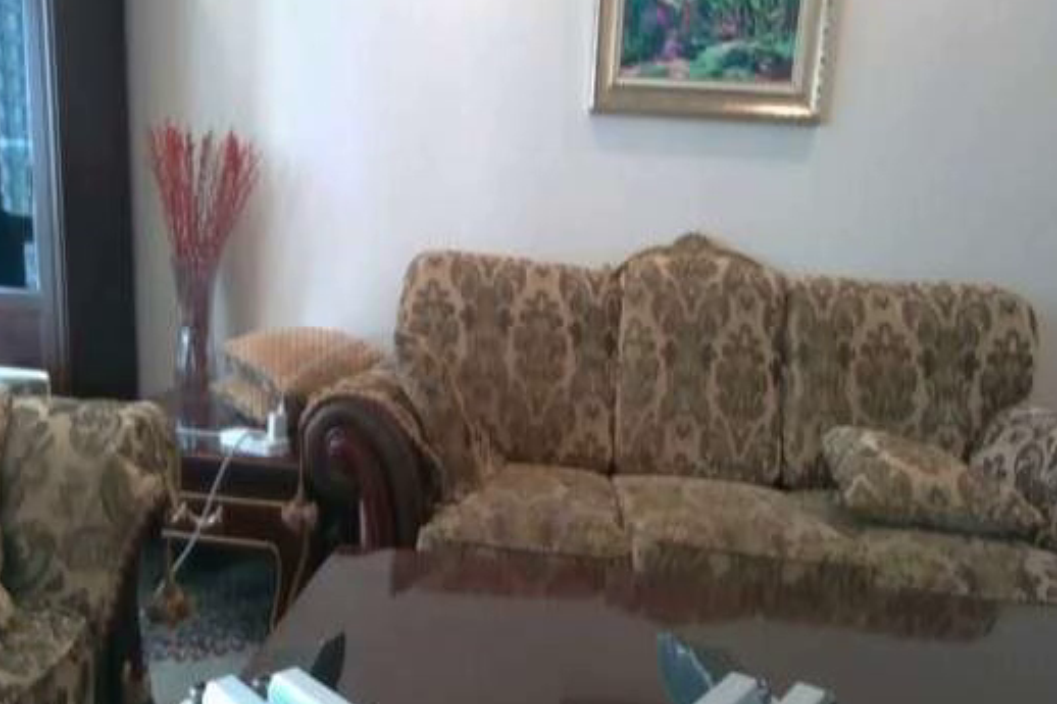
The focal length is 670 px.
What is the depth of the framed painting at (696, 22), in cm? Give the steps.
True size ≈ 79.1 cm
Endpoints: (599, 18), (829, 29)
Apparent size = sqrt((829 - 599)^2 + (29 - 18)^2) = 230 px
Depth = focal length * true size / apparent size = 670 * 79.1 / 230 = 230.4 cm
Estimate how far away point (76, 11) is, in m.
2.333
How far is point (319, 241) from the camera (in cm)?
259.4
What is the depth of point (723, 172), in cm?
242.0
